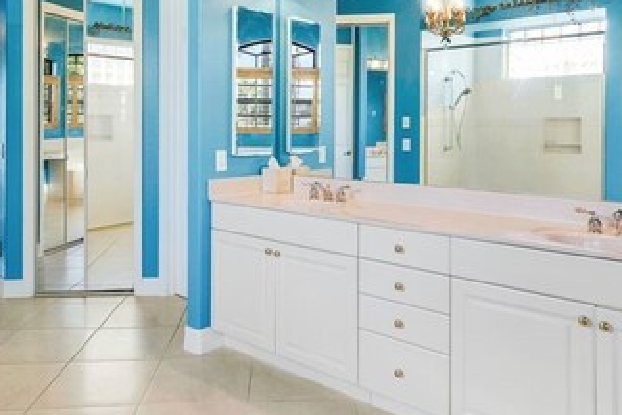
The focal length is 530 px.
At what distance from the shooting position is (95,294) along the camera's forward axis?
13.9 feet

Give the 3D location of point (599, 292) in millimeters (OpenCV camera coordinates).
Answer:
(958, 271, 1798)

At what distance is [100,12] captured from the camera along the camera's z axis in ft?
17.3

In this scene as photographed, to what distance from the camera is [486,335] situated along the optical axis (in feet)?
6.87

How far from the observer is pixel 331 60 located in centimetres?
312

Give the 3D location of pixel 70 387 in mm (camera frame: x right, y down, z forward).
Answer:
(-1209, 877, 2812)

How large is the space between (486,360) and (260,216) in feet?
4.32

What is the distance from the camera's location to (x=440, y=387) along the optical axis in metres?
2.27

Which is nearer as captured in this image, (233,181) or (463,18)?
(463,18)

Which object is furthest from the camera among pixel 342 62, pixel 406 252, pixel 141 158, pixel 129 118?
pixel 129 118

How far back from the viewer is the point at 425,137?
272cm

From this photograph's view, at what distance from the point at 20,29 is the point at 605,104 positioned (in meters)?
3.95

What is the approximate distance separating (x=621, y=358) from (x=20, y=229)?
3.99 meters

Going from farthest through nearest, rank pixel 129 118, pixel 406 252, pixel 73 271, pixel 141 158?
pixel 129 118, pixel 73 271, pixel 141 158, pixel 406 252

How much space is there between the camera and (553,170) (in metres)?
2.33

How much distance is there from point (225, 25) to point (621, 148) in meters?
2.18

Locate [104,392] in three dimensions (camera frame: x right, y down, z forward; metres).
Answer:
(-1.01, 0.89, 2.75)

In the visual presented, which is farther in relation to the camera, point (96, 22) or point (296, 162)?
point (96, 22)

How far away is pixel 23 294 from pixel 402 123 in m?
3.21

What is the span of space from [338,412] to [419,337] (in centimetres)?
57

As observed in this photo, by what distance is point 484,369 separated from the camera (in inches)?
83.6

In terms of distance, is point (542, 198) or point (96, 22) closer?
point (542, 198)

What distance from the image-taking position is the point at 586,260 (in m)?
1.82
